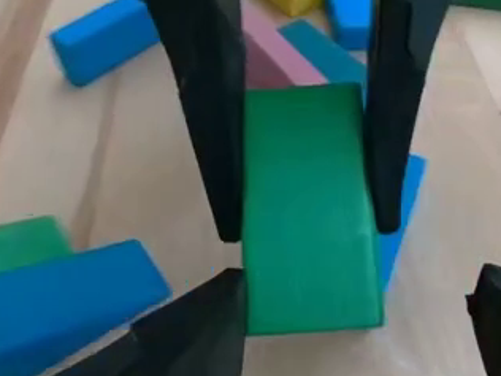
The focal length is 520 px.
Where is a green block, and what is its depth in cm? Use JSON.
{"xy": [309, 257], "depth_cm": 11.0}
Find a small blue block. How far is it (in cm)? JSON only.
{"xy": [102, 38], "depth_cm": 24.5}
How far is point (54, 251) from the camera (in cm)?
18.9
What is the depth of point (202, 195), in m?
0.216
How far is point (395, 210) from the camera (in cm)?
11.9
